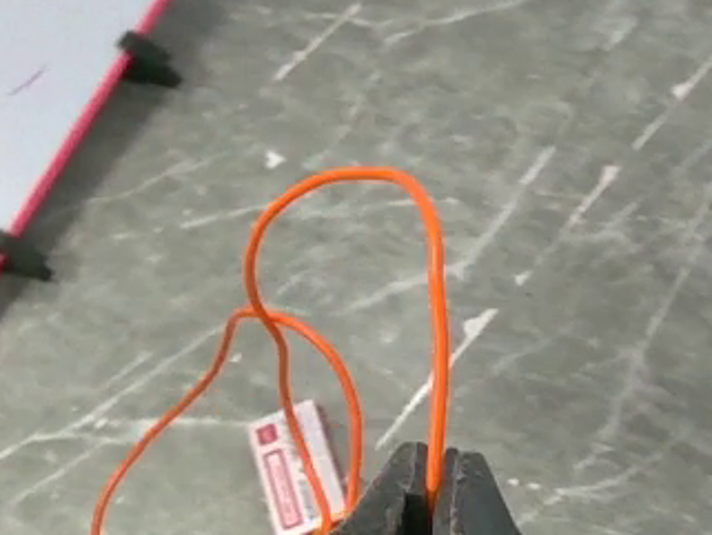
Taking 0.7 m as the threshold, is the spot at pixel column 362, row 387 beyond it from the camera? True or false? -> false
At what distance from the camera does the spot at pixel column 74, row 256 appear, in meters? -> The spot at pixel column 74, row 256 is at a depth of 0.618 m.
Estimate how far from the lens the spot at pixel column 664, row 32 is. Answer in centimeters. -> The depth of the spot at pixel column 664, row 32 is 59.4 cm.
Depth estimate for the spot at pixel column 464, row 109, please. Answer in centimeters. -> Relative to the camera, the spot at pixel column 464, row 109 sits at a depth of 60.1 cm.
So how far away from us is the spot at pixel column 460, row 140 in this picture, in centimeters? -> The distance from the camera to the spot at pixel column 460, row 140 is 58.9 cm.
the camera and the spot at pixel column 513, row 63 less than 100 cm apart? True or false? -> true
